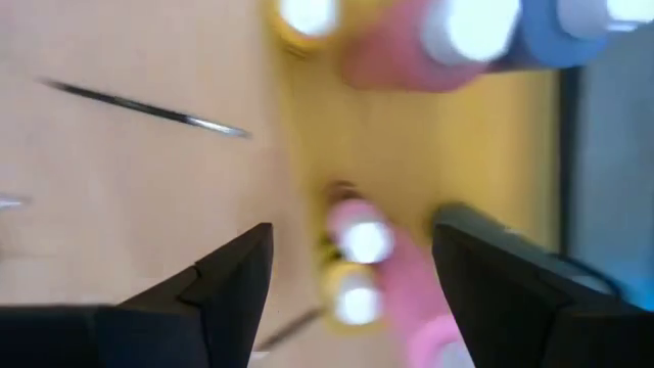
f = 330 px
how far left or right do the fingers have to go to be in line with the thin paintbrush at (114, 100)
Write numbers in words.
left by one hundred seventy-one millimetres
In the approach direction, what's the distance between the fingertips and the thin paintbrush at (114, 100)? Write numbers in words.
one hundred sixty millimetres
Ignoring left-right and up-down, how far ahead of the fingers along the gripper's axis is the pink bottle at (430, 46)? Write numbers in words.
thirty-six millimetres
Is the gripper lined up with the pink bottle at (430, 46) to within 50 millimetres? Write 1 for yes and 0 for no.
0
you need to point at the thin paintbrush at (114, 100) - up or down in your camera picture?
up
